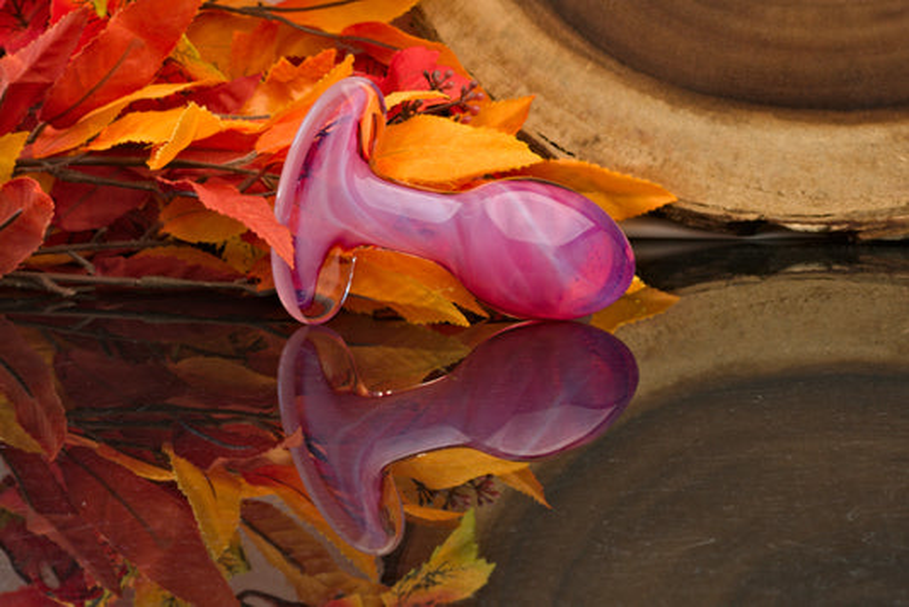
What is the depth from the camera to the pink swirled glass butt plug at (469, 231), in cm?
119.6
